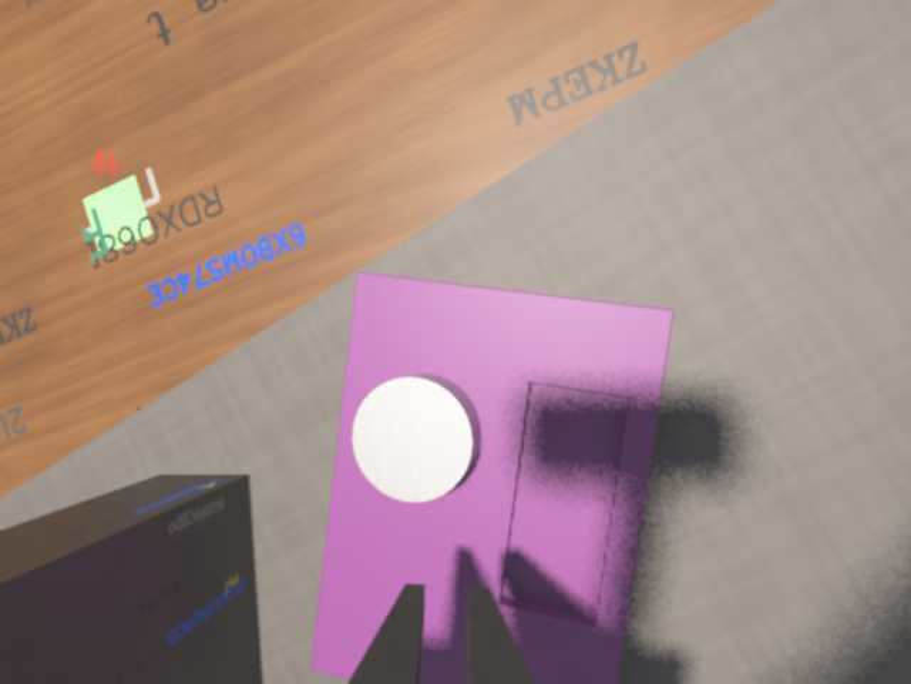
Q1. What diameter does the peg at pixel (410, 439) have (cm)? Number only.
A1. 4

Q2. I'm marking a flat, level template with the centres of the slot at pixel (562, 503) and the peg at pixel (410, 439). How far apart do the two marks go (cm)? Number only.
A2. 5

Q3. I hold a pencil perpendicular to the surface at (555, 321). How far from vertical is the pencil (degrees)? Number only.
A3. 0

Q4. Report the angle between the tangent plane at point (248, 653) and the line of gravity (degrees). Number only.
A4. 0

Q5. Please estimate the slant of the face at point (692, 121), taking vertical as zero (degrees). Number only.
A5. 90

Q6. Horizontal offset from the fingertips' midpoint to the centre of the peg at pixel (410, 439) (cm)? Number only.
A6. 4

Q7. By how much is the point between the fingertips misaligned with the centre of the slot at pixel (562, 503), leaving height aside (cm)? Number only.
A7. 3

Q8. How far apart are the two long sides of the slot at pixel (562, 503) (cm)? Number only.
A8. 3

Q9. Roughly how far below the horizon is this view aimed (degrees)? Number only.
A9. 77

